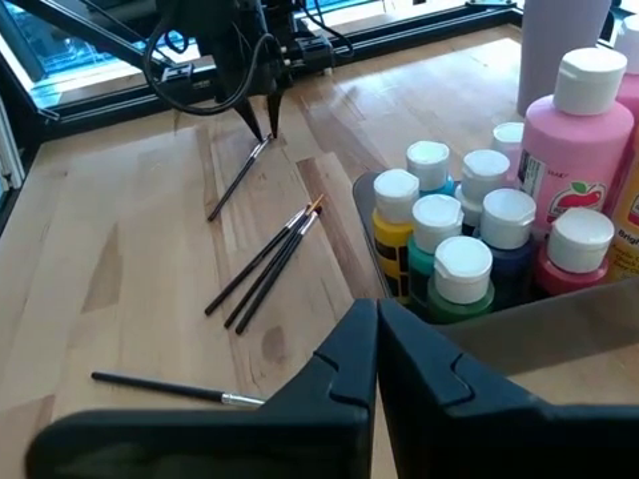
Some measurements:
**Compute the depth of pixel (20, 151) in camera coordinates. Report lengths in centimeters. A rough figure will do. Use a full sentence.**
The camera sees pixel (20, 151) at a depth of 56 centimeters.

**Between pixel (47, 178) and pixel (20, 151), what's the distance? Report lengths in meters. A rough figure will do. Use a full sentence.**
From pixel (47, 178) to pixel (20, 151) it is 0.07 meters.

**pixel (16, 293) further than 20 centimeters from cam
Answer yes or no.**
Yes

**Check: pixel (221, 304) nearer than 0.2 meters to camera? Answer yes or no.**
No

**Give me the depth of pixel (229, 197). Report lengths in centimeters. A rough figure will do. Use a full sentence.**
The estimated depth of pixel (229, 197) from the camera is 45 centimeters.

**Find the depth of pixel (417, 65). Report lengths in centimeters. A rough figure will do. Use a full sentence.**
Pixel (417, 65) is at a depth of 61 centimeters.

